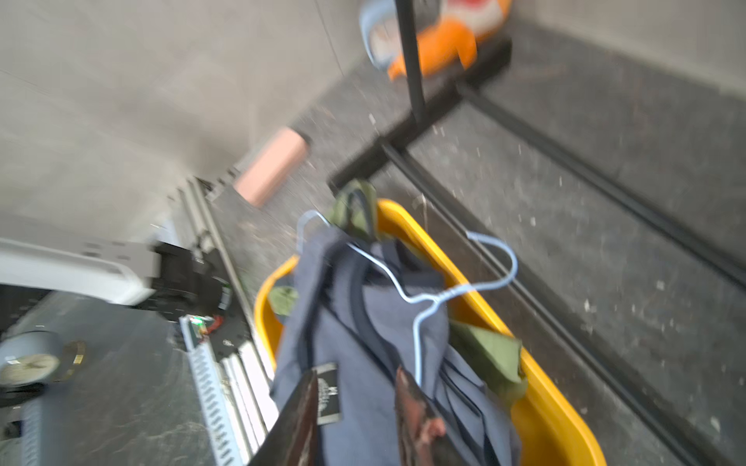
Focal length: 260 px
Tell me whether the yellow bin at (540, 404) is left or right of the end effector. -> Right
the depth at the yellow bin at (540, 404)? -> 26.3 centimeters
